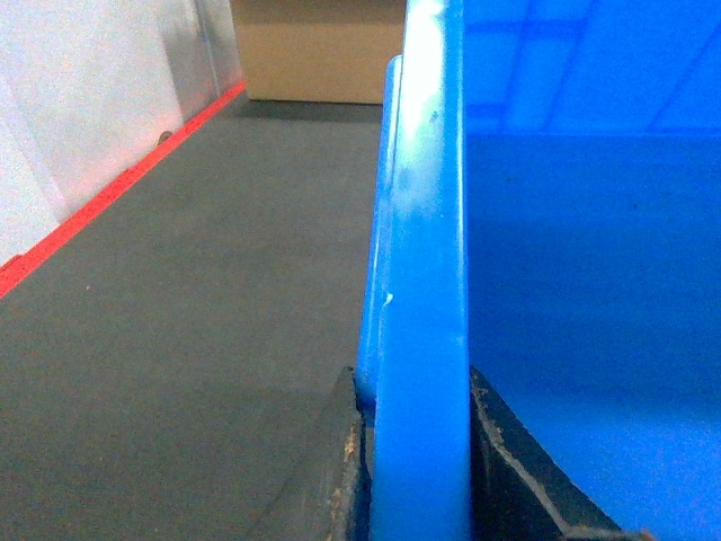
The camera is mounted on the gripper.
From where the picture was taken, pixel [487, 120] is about 274 mm away.
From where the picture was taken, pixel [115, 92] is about 739 mm away.
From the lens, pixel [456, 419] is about 73 mm away.
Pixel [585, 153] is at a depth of 285 mm.
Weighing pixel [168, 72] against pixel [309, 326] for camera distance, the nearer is pixel [309, 326].
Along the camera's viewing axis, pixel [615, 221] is 269 mm out.
